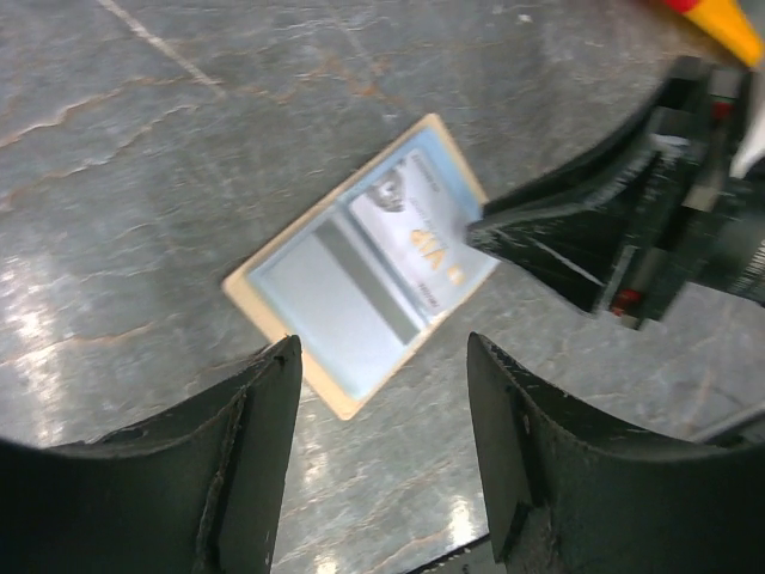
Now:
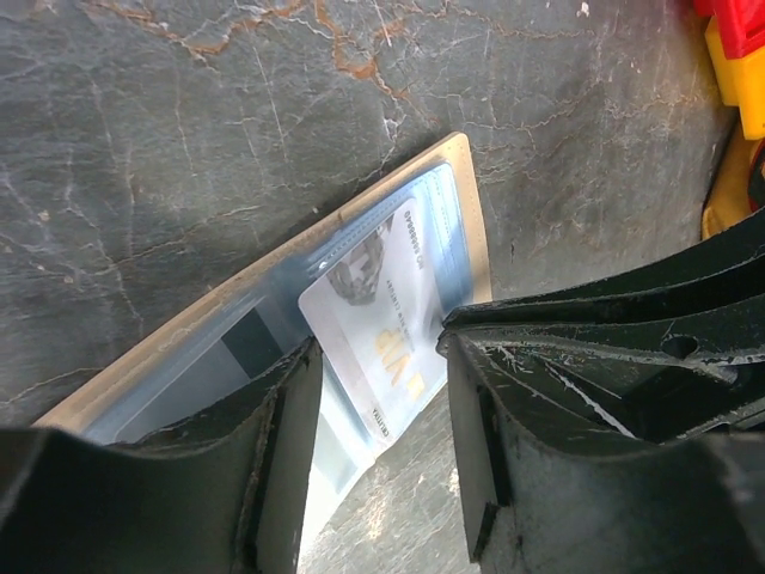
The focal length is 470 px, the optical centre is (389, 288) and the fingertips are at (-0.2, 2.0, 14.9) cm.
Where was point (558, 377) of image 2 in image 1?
[537, 244]
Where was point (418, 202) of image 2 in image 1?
[421, 150]
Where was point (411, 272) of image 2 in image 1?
[429, 193]
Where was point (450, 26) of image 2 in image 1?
[417, 56]
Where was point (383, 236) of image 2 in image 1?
[400, 170]
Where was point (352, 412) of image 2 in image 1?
[401, 285]
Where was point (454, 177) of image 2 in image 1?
[439, 139]
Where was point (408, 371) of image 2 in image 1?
[445, 262]
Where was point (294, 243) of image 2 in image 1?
[345, 185]
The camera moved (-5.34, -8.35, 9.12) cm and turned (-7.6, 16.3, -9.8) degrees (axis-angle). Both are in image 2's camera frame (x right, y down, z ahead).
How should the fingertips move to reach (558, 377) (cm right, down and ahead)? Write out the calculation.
Same point in image 1: (537, 244)
Lens distortion: small
Corrected for the turn = (537, 244) rotated by (7.6, -16.3, 9.8) degrees = (411, 198)
Parallax in y = 198 - 377 = -179 px
Pixels from centre = 198 - 288 = -90 px
Depth = (focal length × move down - pixels from centre × move ahead) / parallax = (470 × (-8.35) - (-90) × 9.12) / (-179) = (-3924.5 - (-820.8)) / (-179) = -3103.7 / (-179) = 17.3 cm
Right of the camera = (x - centre x) × depth / focal length = (558 - 389) × 17.3 / 470 = 6.2 cm
Down from the camera = (y - centre y) × depth / focal length = (377 - 288) × 17.3 / 470 = 3.3 cm
From the fingertips = (right, down, depth) - fingertips = (6.2, 3.3, 17.3) - (-0.2, 2.0, 14.9) = (6.4, 1.3, 2.4) cm
Between the fingers? no
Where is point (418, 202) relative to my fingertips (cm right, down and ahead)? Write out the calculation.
Same point in image 1: (421, 150)
Lens distortion: small
Corrected for the turn = (421, 150) rotated by (7.6, -16.3, 9.8) degrees = (315, 73)
Parallax in y = 73 - 202 = -129 px
Pixels from centre = 73 - 288 = -215 px
Depth = (focal length × move down - pixels from centre × move ahead) / parallax = (470 × (-8.35) - (-215) × 9.12) / (-129) = (-3924.5 - (-1960.8)) / (-129) = -1963.7 / (-129) = 15.2 cm
Right of the camera = (x - centre x) × depth / focal length = (418 - 389) × 15.2 / 470 = 0.9 cm
Down from the camera = (y - centre y) × depth / focal length = (202 - 288) × 15.2 / 470 = -2.8 cm
From the fingertips = (right, down, depth) - fingertips = (0.9, -2.8, 15.2) - (-0.2, 2.0, 14.9) = (1.1, -4.8, 0.3) cm
Between the fingers? no
